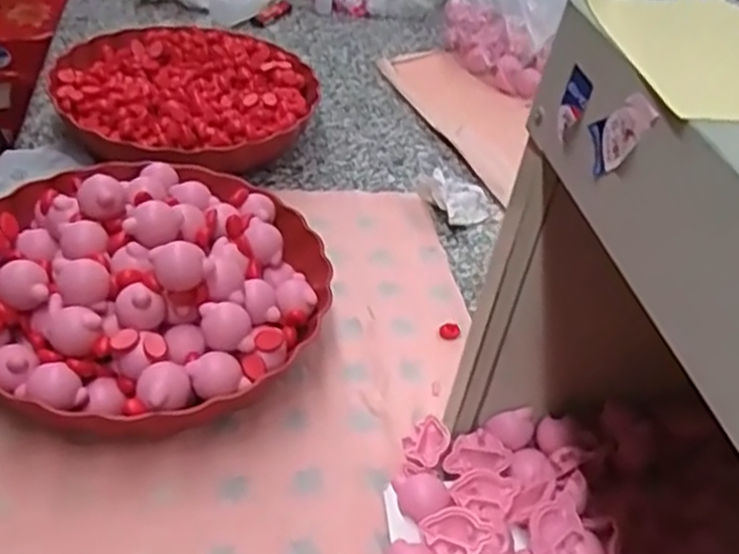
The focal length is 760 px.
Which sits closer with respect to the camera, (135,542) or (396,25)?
(135,542)

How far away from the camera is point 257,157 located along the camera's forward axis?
25.30 inches

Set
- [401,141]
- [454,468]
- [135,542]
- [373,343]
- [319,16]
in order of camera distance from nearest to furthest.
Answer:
[135,542], [454,468], [373,343], [401,141], [319,16]

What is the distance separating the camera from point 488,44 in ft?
2.870

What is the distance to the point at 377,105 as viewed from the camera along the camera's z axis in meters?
0.795

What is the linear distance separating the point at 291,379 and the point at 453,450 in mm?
112

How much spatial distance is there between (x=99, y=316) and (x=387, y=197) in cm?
31.1

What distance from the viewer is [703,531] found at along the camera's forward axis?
16.50 inches

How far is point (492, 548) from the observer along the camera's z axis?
0.380 metres

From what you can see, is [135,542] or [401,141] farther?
[401,141]

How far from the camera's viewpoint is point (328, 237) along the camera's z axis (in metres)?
0.597

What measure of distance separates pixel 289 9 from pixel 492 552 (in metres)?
0.757

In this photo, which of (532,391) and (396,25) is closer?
(532,391)

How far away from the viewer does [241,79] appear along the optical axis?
2.355ft

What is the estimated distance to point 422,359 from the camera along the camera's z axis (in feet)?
1.692

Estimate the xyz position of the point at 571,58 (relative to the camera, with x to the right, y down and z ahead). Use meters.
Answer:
(0.079, -0.085, 0.298)

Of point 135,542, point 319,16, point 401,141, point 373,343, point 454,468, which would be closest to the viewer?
point 135,542

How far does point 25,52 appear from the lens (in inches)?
60.89

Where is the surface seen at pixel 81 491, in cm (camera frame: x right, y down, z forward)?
(-16.0, 11.9, 41.3)

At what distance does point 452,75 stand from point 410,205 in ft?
0.878

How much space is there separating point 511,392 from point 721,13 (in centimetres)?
22.0

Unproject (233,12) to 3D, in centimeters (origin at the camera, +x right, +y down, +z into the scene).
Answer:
(-17.0, -33.2, 93.9)

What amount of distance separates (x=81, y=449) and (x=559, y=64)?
0.330 meters
